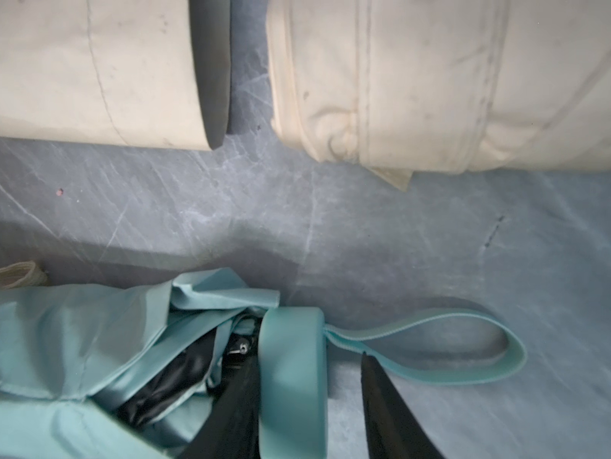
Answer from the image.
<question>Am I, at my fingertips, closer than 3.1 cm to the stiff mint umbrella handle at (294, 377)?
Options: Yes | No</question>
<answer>Yes</answer>
